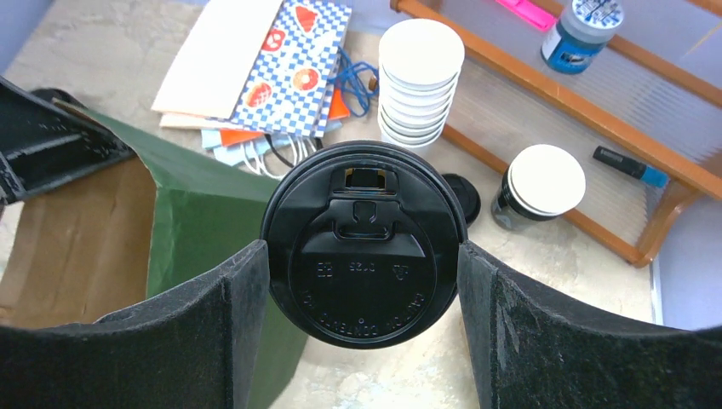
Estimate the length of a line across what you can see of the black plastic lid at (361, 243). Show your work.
Actual span ~ 8.5 cm
Endpoints: (343, 347), (380, 142)
Span in pixels = sqrt((380 - 343)**2 + (347 - 142)**2) = 208 px
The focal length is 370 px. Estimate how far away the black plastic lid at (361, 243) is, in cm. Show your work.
Depth = focal length * actual span / span in pixels = 370 * 8.5 / 208 = 15.1 cm
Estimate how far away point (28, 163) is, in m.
0.213
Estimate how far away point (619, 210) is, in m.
0.561
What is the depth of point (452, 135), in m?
0.582
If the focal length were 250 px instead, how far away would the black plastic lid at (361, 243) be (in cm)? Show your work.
Depth = focal length * actual span / span in pixels = 250 * 8.5 / 208 = 10.2 cm
